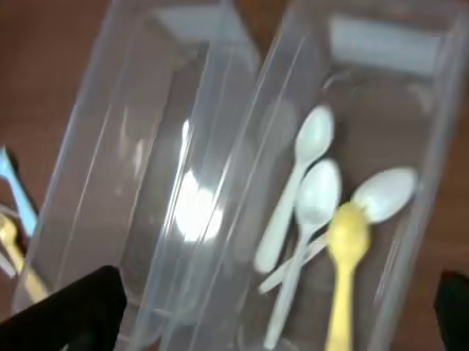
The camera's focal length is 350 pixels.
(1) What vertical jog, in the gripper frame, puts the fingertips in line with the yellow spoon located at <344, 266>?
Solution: Down 12.8 centimeters
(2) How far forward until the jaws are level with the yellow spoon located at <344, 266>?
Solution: 15.0 centimeters
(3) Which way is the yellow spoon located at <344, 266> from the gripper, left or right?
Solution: Right
